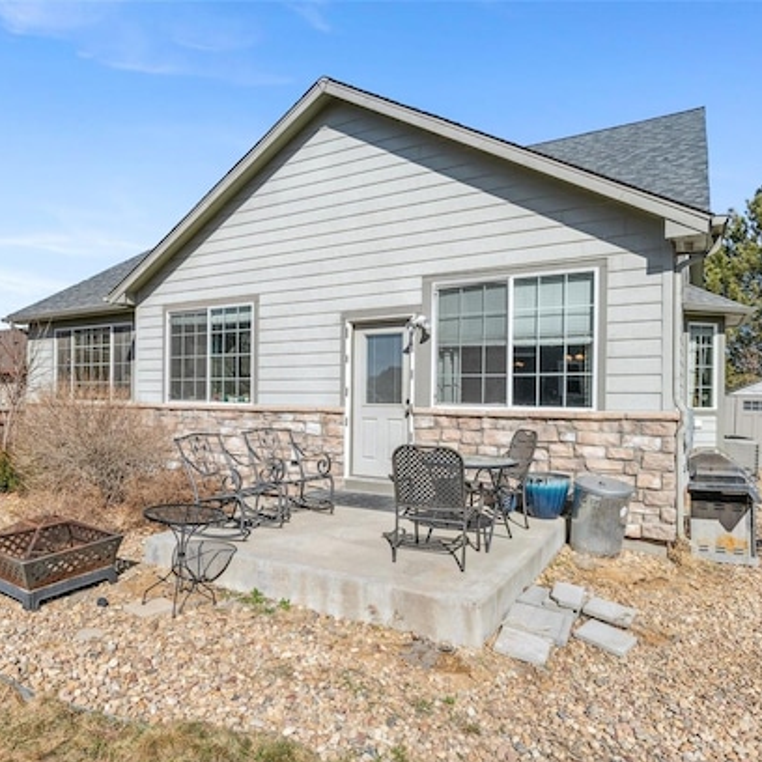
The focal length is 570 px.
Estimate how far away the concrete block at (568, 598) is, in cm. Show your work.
Opposite edges: (551, 590), (585, 601)
Actual size: about 29.2 cm
Size in the image = sqrt((585 - 551)^2 + (601 - 590)^2) = 36 px
Distance from the camera = focal length * actual size / size in the image = 570 * 29.2 / 36 = 462.3 cm
